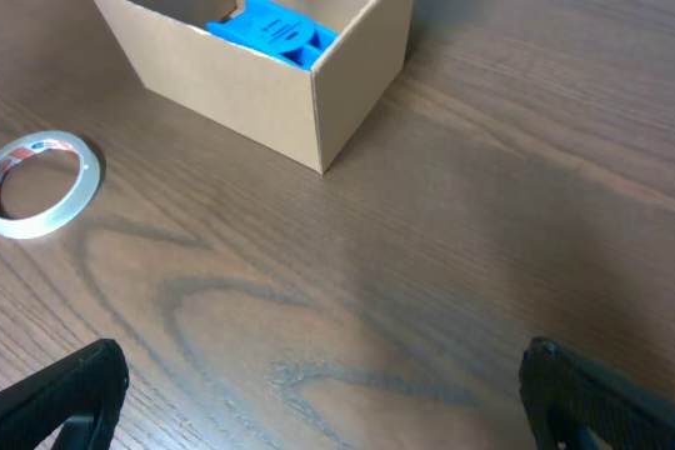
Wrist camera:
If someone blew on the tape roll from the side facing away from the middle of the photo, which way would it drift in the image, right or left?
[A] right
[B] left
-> A
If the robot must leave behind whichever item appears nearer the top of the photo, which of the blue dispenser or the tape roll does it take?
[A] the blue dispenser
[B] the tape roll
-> B
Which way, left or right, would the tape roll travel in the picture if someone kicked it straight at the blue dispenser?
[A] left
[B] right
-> B
